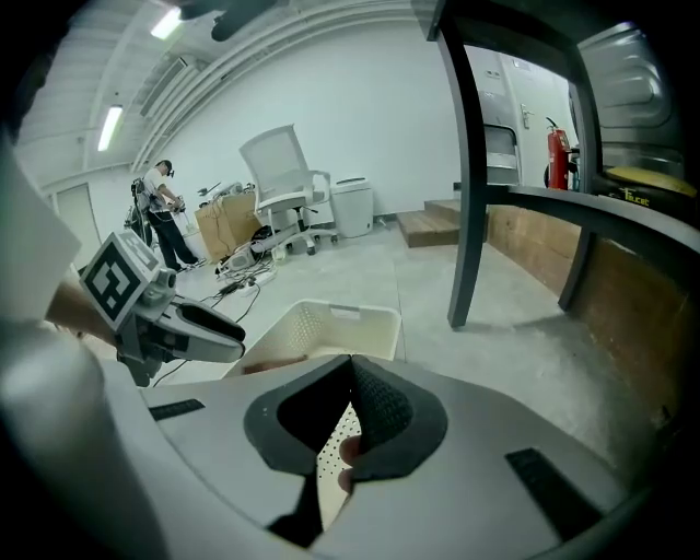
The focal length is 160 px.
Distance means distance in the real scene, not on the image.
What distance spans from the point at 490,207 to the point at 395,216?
3.795 ft

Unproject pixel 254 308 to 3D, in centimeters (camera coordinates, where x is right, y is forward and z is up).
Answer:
(-42.4, 66.4, -15.9)

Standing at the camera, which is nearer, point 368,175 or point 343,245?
point 343,245

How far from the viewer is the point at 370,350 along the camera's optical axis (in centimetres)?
37.6

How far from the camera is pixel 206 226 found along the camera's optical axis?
4.592 feet

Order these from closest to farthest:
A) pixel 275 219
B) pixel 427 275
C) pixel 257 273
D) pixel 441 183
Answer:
pixel 427 275 < pixel 257 273 < pixel 275 219 < pixel 441 183

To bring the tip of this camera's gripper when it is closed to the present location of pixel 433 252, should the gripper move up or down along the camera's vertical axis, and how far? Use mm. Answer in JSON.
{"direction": "up", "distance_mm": 173}

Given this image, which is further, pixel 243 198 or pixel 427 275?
pixel 243 198

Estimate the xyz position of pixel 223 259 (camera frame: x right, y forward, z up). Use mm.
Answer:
(-1129, 1266, 119)

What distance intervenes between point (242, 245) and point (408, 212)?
1.775 meters

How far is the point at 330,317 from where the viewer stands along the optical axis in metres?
0.378

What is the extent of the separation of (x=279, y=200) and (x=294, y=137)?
0.428m

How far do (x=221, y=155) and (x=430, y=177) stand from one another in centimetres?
289.0

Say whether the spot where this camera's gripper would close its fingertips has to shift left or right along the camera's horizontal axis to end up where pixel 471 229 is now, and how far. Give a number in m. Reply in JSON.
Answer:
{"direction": "right", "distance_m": 0.251}

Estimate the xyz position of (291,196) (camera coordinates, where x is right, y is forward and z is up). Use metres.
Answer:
(-0.394, 1.019, 0.515)

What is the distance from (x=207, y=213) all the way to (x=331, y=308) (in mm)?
1841

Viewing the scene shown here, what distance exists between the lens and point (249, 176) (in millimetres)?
1889

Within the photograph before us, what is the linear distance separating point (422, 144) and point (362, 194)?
39.06 inches

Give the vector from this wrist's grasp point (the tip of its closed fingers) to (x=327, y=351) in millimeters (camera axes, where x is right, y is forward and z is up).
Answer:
(-53, 303, -154)

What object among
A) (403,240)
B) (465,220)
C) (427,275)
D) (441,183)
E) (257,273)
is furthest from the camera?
(441,183)

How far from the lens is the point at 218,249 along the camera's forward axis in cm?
151.1

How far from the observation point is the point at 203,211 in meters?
1.323

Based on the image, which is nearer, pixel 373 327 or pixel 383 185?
pixel 373 327

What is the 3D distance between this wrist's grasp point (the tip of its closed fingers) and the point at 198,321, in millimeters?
213

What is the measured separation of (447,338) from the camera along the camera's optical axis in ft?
1.242

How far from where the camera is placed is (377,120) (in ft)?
4.570

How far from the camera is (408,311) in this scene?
0.502 m
